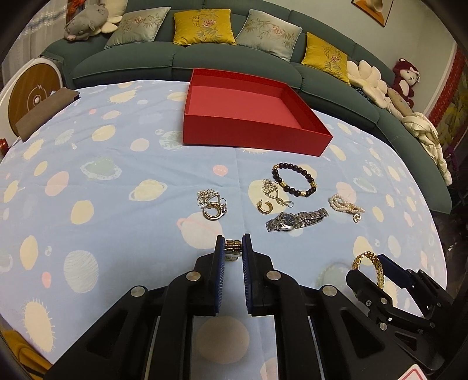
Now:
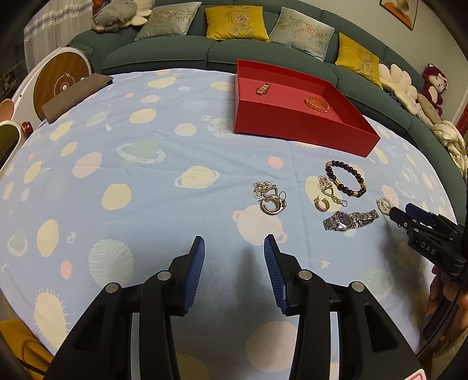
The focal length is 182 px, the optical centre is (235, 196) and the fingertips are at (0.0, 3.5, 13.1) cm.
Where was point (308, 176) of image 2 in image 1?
[252, 181]
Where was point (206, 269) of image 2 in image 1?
[156, 272]
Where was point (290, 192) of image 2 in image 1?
[233, 198]
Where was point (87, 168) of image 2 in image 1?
[56, 187]
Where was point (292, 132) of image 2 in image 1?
[239, 140]
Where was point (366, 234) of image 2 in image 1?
[314, 232]
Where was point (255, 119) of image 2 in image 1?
[202, 131]
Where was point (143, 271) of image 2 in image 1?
[107, 276]
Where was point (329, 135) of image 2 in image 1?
[278, 139]
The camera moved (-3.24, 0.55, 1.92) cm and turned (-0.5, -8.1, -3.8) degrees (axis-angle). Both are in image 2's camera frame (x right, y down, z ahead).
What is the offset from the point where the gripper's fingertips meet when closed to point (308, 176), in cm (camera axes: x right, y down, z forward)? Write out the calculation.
In image 1: (252, 181)
Lens distortion: too large to triangulate
Depth ≈ 20.6 cm
Right of the camera ≈ 8.9 cm
Down from the camera ≈ -2.4 cm
From the fingertips = (right, down, depth) − fingertips = (8.9, -2.4, 20.6) − (0.0, 3.5, 13.1) = (8.9, -5.9, 7.5) cm
Would closing now pinch that exact spot? no
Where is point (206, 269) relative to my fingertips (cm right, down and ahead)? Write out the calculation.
In image 1: (156, 272)
Lens distortion: too large to triangulate
Depth ≈ 13.4 cm
Right of the camera ≈ -2.2 cm
Down from the camera ≈ 5.8 cm
From the fingertips = (right, down, depth) − fingertips = (-2.2, 5.8, 13.4) − (0.0, 3.5, 13.1) = (-2.2, 2.3, 0.3) cm
Would closing now pinch that exact spot? no
